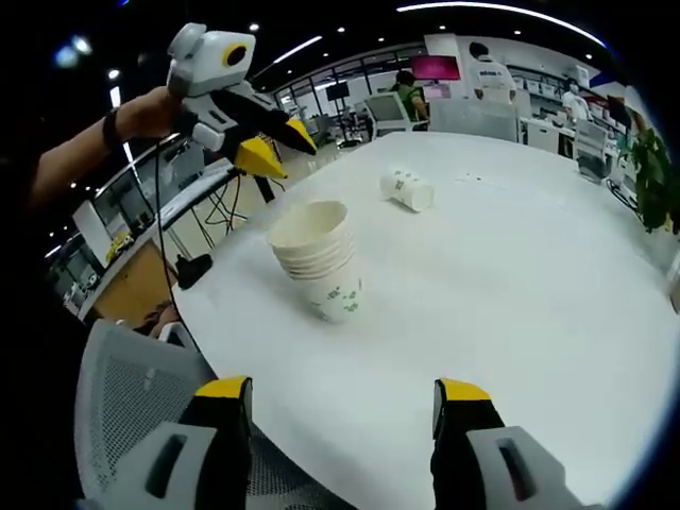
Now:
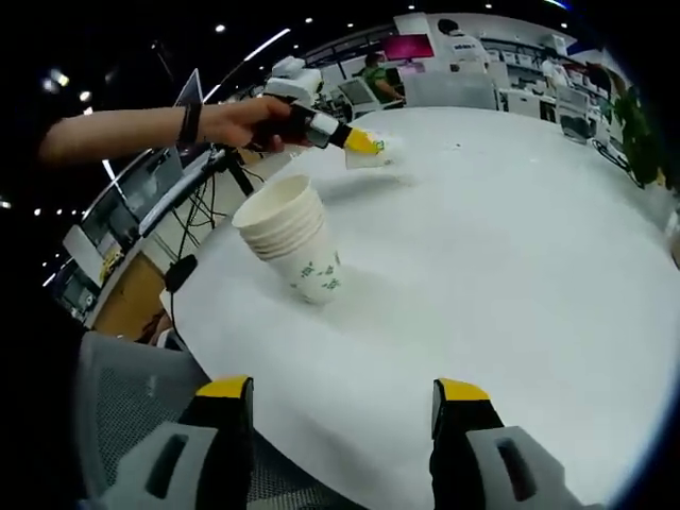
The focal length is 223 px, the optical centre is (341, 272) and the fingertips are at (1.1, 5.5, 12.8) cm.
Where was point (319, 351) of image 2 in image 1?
[331, 366]
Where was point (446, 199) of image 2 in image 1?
[463, 231]
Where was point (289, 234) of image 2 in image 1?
[324, 260]
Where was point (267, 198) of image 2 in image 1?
[302, 221]
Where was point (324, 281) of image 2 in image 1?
[346, 303]
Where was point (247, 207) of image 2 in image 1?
[281, 226]
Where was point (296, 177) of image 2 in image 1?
[331, 204]
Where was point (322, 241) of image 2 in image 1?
[351, 268]
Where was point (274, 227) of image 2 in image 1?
[311, 253]
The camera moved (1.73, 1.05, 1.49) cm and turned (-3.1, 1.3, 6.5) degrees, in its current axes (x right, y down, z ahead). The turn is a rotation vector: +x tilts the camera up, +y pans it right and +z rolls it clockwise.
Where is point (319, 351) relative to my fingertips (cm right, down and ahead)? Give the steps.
Same point in image 1: (331, 366)
Lens distortion: too large to triangulate
Depth by eye ≈ 19.9 cm
Right of the camera ≈ -2.1 cm
Down from the camera ≈ 7.3 cm
Offset = (right, down, depth) - fingertips = (-2.1, 7.3, 19.9) - (1.1, 5.5, 12.8) = (-3.2, 1.8, 7.1) cm
Would the fingertips close on that exact spot? no
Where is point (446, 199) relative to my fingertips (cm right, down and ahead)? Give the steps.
Same point in image 1: (463, 231)
Lens distortion: too large to triangulate
Depth by eye ≈ 28.5 cm
Right of the camera ≈ 15.2 cm
Down from the camera ≈ -10.7 cm
Offset = (right, down, depth) - fingertips = (15.2, -10.7, 28.5) - (1.1, 5.5, 12.8) = (14.1, -16.2, 15.7) cm
Would the fingertips close on that exact spot? no
